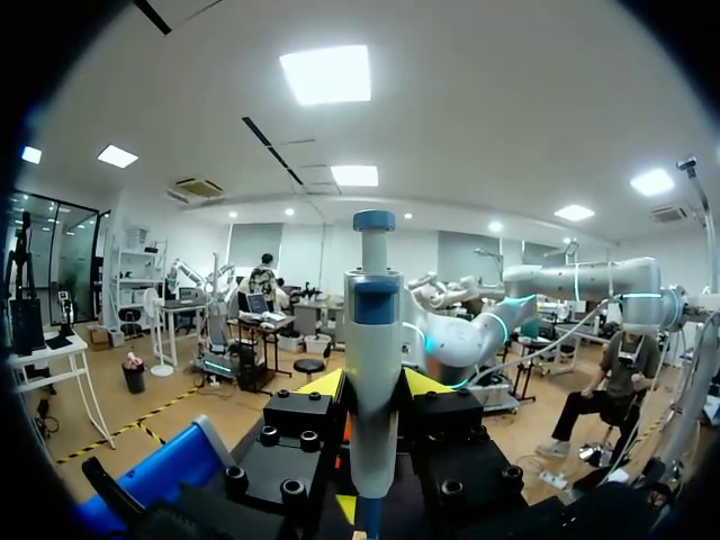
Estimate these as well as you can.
Give me the depth of point 304,226. Measure in centimetres. Spell it out.
Four hundred ninety-two centimetres
Compute the depth of point 433,89 in camera coordinates. Measure in centimetres. Spell it out.
One hundred twenty-nine centimetres
Depth of point 369,169 from the viewer? Measure in centimetres. Spell it out.
Two hundred seventy-seven centimetres
Which object has the greater depth, point 503,177 or point 488,271?
Point 488,271
the depth at point 235,235? Measure in centimetres. Spell it out.
Four hundred ninety-nine centimetres
What's the distance to point 431,225 from the camera position? Measure in centimetres. Spell it out.
Four hundred eighty-seven centimetres
how far between point 431,225 and point 235,235
Measure in centimetres. Spell it out.
Four hundred fifty-three centimetres
